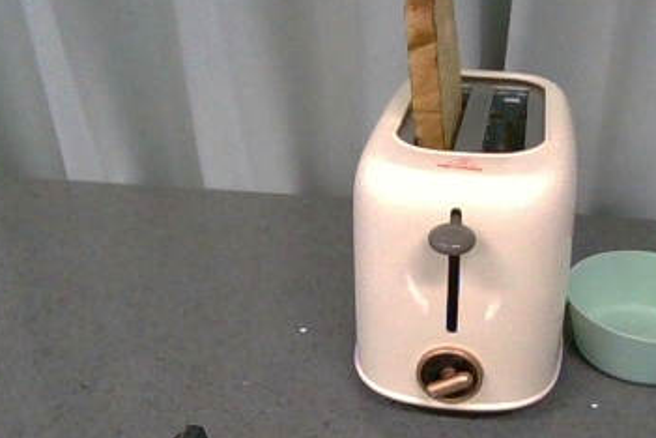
Prompt: Of right or left, which half of the picture lacks the cream toaster?
Response: left

Prompt: Where, left or right, would the cream toaster be in a top-bottom flipped copy of the picture?
Response: right

